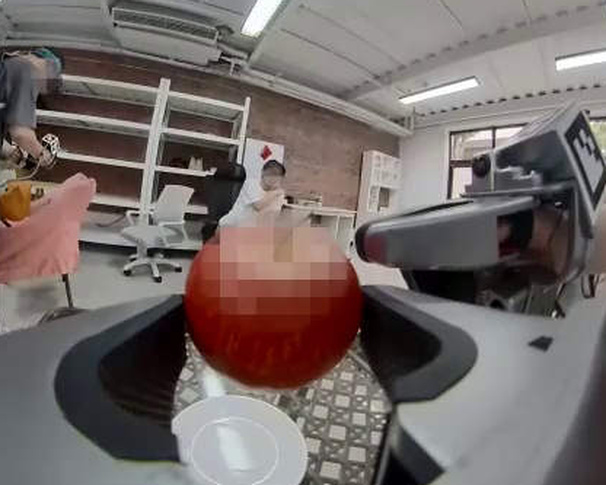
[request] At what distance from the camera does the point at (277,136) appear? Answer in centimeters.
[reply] Its depth is about 277.0 centimeters.
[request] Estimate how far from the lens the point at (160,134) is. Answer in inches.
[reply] Depth: 64.8 inches.
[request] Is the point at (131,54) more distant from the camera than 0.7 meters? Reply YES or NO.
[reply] YES
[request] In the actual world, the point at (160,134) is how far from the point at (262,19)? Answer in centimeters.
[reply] Close to 144.1 centimeters.
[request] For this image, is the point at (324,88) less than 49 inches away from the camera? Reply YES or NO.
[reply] NO
